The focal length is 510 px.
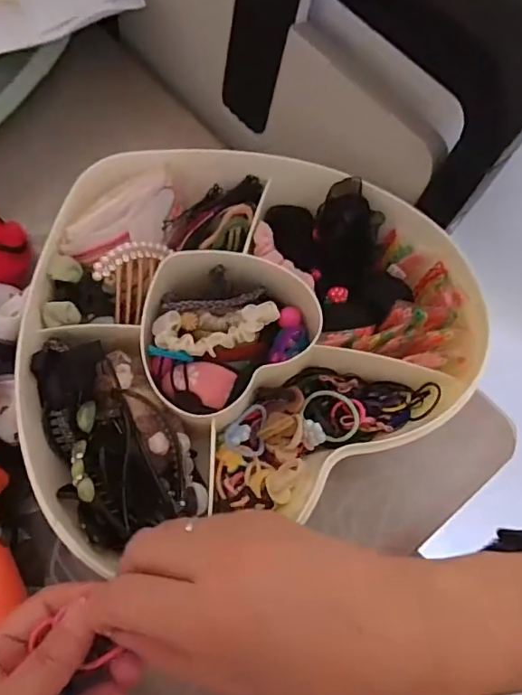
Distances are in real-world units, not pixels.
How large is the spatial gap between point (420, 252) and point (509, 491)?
0.271m

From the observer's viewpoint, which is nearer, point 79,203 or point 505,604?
point 505,604

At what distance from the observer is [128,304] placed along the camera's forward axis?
0.339 m

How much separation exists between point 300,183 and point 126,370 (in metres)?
0.175

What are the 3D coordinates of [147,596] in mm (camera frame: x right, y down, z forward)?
(-44, 95, 181)

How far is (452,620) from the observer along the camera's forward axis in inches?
7.63

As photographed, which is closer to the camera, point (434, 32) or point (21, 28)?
point (434, 32)

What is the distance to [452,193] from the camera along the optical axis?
325 mm

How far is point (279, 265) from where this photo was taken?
13.13 inches

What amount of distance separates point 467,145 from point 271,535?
0.801 ft

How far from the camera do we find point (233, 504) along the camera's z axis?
0.306 m

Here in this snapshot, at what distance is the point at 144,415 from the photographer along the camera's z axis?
29.7cm

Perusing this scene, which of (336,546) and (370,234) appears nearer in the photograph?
(336,546)

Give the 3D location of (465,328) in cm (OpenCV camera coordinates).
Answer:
(12.8, -0.9, 33.7)

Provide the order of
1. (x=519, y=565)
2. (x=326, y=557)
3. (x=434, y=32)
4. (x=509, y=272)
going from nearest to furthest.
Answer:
(x=326, y=557), (x=519, y=565), (x=434, y=32), (x=509, y=272)

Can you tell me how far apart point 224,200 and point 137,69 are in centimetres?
20.2

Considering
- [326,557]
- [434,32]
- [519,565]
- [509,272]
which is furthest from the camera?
[509,272]

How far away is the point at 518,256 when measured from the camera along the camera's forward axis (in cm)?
35.9

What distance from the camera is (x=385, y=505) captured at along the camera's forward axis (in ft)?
1.127

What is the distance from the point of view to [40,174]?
17.24 inches

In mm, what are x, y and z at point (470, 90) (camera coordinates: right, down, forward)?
(108, -131, 295)

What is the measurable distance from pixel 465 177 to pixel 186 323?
0.596 ft

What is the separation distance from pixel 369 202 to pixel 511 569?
241 mm
